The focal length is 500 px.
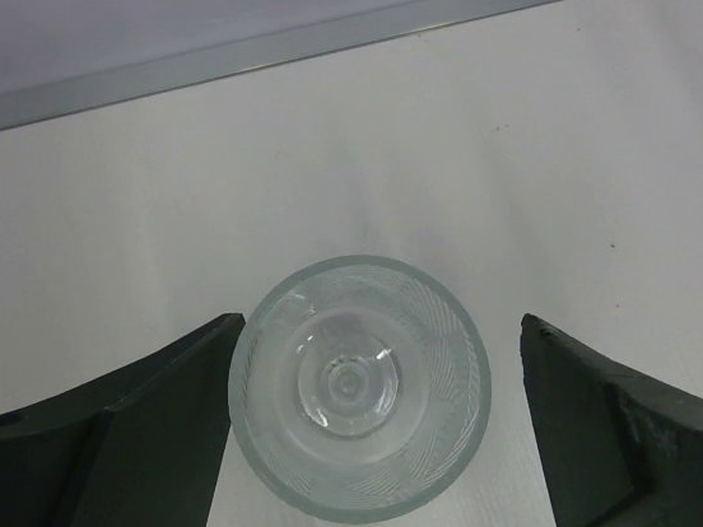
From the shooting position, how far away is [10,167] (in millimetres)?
268

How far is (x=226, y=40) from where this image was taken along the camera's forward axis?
0.953 feet

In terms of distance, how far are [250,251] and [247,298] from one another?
0.024 m

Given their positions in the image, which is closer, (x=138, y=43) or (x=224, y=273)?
(x=224, y=273)

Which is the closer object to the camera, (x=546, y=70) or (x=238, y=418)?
(x=238, y=418)

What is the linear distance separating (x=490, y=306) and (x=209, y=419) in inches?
6.44

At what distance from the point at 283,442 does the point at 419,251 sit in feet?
0.485

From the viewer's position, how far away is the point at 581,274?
0.251 metres

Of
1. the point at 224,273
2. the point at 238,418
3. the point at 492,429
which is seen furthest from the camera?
the point at 224,273

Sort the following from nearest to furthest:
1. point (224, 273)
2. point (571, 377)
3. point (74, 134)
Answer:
point (571, 377), point (224, 273), point (74, 134)

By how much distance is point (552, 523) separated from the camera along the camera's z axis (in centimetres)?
22.0

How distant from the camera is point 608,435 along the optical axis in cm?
8.6

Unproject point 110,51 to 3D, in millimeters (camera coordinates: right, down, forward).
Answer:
(-134, -118, 281)

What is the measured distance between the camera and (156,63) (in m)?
0.288

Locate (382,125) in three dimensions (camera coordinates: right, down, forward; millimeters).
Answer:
(17, -76, 274)

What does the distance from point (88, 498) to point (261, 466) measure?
54 millimetres

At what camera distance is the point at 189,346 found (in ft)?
0.384

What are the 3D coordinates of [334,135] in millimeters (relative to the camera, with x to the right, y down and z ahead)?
(-9, -70, 273)

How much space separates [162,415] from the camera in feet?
0.318

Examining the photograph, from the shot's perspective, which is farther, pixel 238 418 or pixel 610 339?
pixel 610 339

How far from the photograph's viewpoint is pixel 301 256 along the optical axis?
0.254 meters

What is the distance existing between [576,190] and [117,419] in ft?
0.822

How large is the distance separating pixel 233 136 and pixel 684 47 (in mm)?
272
